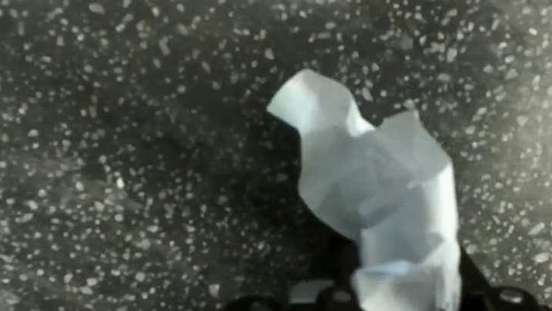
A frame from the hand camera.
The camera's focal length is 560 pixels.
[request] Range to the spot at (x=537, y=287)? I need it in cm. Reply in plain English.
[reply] Relative to the camera, the spot at (x=537, y=287) sits at a depth of 17.2 cm.
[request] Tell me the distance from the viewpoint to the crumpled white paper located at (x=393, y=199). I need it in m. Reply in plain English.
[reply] Measured from the camera, the crumpled white paper located at (x=393, y=199) is 0.137 m away.
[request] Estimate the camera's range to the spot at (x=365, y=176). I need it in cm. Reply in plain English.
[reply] The spot at (x=365, y=176) lies at roughly 14.2 cm from the camera.
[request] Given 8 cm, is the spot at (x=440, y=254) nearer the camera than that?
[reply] no
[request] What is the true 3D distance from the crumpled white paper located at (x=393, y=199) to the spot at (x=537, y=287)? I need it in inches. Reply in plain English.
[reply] The 3D distance between the crumpled white paper located at (x=393, y=199) and the spot at (x=537, y=287) comes to 2.8 in.
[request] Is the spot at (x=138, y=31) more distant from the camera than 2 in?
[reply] yes
